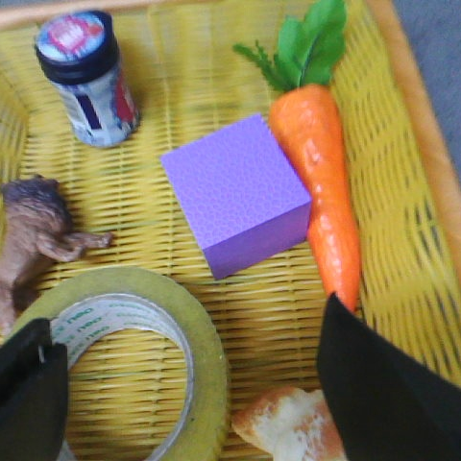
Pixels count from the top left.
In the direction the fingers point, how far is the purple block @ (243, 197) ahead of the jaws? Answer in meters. Around 0.125 meters to go.
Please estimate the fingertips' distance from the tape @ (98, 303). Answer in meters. 0.128 meters, roughly.
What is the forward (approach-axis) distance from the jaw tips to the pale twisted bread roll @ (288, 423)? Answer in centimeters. Around 6.0 centimeters to go.
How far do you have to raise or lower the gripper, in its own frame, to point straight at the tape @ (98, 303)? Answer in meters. The TCP, moving up or down in the end effector's frame to center on the tape @ (98, 303), needs to go 0.051 meters down.
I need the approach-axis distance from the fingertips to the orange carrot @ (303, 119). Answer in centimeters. Around 17.7 centimeters forward.
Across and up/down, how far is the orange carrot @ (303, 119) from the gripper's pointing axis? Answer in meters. The gripper should go 0.067 meters to the right and 0.029 meters up.
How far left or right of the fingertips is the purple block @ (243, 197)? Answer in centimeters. It comes to 2.8 centimeters to the right.
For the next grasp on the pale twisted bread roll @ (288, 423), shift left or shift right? Going by the photo, right.
